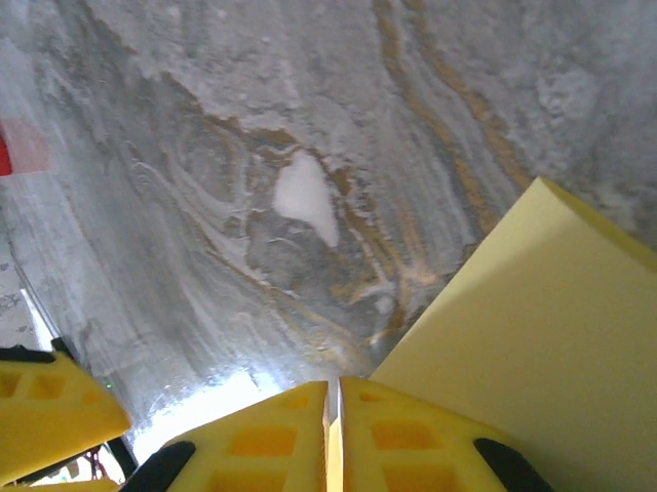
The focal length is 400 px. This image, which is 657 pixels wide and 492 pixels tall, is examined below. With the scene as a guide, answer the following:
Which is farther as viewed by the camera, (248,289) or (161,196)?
(161,196)

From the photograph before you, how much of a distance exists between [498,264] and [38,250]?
0.444m

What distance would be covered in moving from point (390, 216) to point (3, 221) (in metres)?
0.635

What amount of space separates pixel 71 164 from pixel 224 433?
211mm

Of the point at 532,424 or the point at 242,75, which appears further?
the point at 242,75

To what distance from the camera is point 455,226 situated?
6.5 centimetres

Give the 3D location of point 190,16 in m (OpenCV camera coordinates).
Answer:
(-0.036, -0.059, 0.102)

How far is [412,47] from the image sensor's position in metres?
0.062

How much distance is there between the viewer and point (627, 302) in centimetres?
4.9

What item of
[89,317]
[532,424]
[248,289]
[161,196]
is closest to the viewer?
[532,424]

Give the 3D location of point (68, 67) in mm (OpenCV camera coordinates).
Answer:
(-118, -81, 179)

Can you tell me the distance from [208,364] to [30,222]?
326 millimetres

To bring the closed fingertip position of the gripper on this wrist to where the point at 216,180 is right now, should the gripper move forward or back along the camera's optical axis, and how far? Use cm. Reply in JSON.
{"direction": "forward", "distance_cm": 2.1}

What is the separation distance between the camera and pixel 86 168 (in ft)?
0.657

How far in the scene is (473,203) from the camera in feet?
0.203

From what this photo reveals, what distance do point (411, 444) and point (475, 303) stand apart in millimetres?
28

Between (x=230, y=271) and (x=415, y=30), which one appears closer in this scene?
(x=415, y=30)

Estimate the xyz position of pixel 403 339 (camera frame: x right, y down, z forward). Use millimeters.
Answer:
(14, 18, 77)

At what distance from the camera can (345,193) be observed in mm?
81

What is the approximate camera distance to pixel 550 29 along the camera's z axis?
0.161 feet

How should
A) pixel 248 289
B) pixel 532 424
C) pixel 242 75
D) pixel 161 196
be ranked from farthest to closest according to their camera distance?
pixel 161 196 > pixel 248 289 > pixel 242 75 > pixel 532 424

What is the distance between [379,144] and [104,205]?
0.173 m

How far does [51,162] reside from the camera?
0.820ft

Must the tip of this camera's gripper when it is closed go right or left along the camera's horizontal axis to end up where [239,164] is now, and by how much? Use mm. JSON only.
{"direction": "left", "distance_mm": 24}

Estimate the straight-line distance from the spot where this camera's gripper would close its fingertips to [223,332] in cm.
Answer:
5.9

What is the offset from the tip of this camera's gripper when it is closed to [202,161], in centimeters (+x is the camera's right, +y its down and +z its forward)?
(-3.8, -6.0, 2.4)

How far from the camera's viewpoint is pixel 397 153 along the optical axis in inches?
2.73
